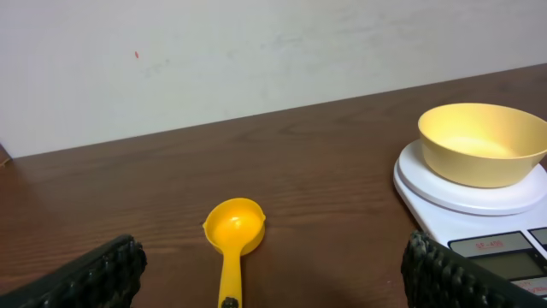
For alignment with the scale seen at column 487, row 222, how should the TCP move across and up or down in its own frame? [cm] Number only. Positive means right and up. 19.8, -9.7
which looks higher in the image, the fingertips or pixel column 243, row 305 the fingertips
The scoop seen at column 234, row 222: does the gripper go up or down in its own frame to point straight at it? down
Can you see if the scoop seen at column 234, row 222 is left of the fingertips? yes
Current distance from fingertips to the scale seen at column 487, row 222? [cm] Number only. 25.7
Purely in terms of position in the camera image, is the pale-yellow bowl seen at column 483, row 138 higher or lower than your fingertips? higher
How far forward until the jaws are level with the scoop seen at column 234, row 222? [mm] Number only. 180
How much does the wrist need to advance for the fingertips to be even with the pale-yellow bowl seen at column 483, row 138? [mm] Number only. 231
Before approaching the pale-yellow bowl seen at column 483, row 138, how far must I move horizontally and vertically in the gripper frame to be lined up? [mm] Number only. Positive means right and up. 246, -54
